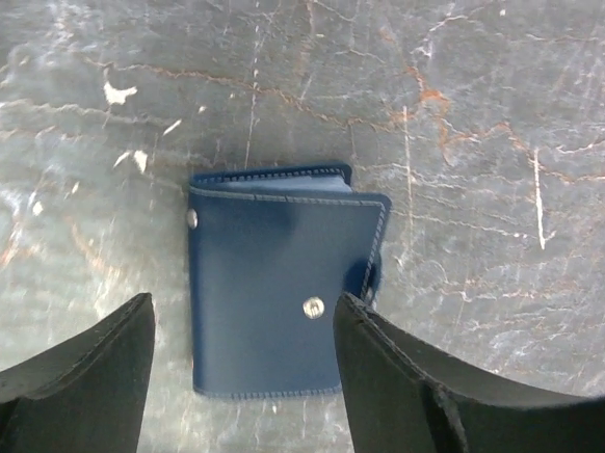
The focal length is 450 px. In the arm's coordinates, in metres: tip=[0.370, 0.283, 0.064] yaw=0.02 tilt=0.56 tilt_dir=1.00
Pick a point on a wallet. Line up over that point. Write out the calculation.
Wallet: pixel (283, 228)
Going straight down, the gripper lands at: (215, 257)
Error right in the picture: about 0.026 m
Error up in the picture: about 0.011 m
Picture right, in the arm's axes = (cos(yaw), sin(yaw)) = (cos(0.02), sin(0.02)) = (1.000, 0.020)
Picture up, in the arm's axes = (-sin(yaw), cos(yaw)) = (-0.020, 1.000)
Move = error right * picture right + error up * picture up = 0.026 * (1.000, 0.020) + 0.011 * (-0.020, 1.000) = (0.026, 0.012) m
New position = tip + move = (0.370, 0.283) + (0.026, 0.012) = (0.396, 0.295) m
Distance to move = sqrt(0.026^2 + 0.012^2) = 0.029 m
Lined up to begin with (within 0.02 m)? 0.029 >= 0.02, so no
